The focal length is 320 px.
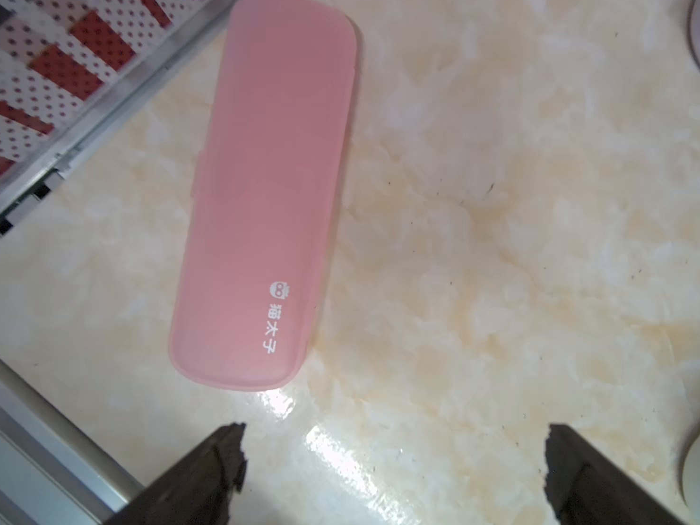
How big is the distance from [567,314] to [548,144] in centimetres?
11.1

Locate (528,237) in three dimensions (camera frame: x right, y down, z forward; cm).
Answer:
(12.3, -1.6, 20.5)

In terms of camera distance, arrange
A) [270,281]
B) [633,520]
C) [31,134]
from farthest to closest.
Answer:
[31,134], [270,281], [633,520]

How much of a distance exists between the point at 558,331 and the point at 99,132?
36.1 cm

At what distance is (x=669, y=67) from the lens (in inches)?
8.08

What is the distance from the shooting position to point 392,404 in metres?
0.20

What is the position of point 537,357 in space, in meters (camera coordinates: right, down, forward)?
(0.129, 0.061, 0.203)

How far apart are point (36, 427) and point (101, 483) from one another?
47mm

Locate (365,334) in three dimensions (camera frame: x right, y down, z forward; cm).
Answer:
(1.1, 4.4, 20.5)

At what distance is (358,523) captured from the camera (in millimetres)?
203

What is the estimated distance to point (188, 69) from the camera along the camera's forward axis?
0.692 feet

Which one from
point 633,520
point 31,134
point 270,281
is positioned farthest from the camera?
point 31,134

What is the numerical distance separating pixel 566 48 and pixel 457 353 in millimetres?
215

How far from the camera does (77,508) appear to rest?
20.4cm

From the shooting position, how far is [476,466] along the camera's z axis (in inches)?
7.95

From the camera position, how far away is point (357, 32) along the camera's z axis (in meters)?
0.21

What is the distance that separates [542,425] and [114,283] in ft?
0.93

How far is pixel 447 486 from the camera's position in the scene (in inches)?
7.96

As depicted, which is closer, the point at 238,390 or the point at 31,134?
the point at 238,390

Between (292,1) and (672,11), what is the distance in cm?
27.4

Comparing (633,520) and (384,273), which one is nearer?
(633,520)

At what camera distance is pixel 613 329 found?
202mm

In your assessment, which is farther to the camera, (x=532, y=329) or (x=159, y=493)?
(x=532, y=329)
